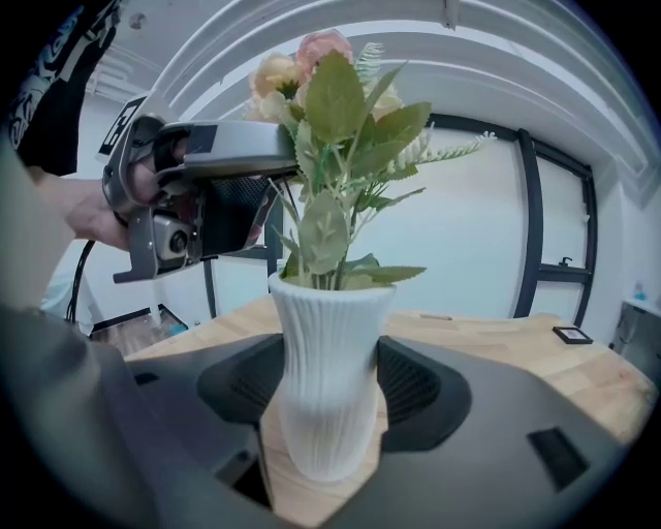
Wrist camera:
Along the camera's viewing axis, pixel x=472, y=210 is 66.6cm out.
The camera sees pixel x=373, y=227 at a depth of 86.4cm.
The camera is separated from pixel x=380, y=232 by 85.5cm.
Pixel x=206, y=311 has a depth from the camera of 136.8cm.
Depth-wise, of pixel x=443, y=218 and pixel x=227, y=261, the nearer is pixel x=443, y=218.
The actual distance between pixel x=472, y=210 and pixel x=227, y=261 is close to 185.8cm.
